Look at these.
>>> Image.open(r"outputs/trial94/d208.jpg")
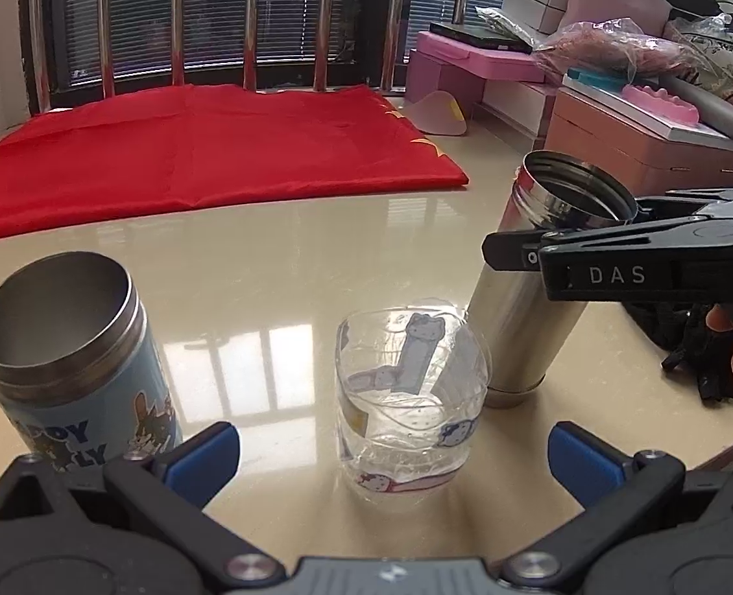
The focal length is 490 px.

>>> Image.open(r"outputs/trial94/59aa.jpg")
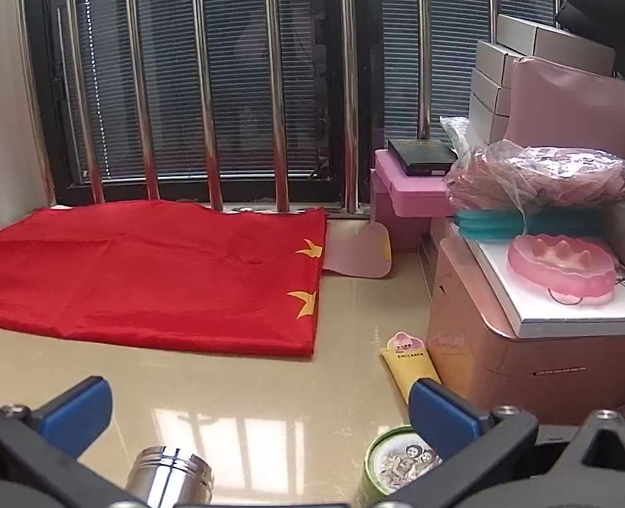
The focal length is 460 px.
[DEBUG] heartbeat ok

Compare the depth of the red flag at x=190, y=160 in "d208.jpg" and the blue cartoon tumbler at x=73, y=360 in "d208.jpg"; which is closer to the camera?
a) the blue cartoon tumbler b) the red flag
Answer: a
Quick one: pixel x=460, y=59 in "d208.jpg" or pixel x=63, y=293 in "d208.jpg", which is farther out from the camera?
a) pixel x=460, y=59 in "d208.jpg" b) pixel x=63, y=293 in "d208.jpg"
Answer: a
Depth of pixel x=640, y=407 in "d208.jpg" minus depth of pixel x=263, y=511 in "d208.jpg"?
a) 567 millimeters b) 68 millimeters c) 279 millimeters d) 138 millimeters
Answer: b
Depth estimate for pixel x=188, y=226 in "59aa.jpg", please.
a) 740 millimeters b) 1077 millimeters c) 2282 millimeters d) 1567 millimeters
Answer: a
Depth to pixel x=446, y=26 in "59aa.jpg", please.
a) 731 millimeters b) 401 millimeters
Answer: a
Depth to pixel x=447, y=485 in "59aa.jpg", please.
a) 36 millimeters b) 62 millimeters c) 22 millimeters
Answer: b
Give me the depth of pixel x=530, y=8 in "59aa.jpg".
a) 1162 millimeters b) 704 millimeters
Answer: b
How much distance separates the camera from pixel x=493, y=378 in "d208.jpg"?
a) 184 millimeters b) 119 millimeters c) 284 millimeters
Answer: c
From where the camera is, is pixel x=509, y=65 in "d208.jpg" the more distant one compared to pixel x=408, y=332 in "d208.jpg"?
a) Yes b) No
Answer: a
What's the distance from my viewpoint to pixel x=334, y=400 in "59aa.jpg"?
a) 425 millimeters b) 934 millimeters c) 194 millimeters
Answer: a
